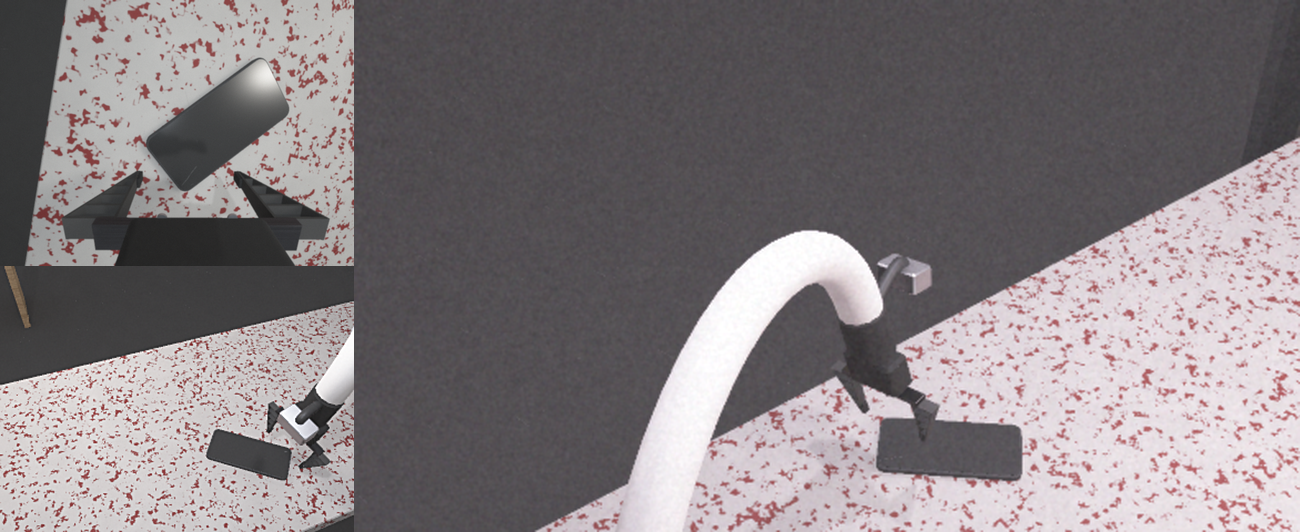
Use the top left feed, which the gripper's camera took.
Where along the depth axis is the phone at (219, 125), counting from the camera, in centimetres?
Around 18 cm.
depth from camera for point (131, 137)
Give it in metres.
Depth: 0.17 m.
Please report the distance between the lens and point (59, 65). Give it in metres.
Maybe 0.15 m.
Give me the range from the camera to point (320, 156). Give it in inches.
Maybe 9 in.
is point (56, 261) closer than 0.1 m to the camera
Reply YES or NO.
NO
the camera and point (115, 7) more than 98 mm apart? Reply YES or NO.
YES
